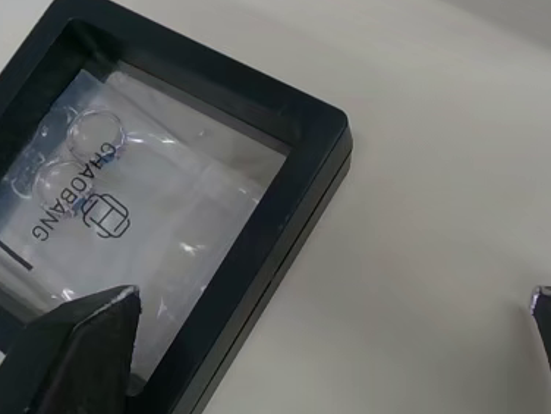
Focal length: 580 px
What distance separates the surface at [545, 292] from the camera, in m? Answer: In camera coordinates, the surface at [545, 292] has a depth of 0.093 meters.
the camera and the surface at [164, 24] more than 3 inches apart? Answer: yes
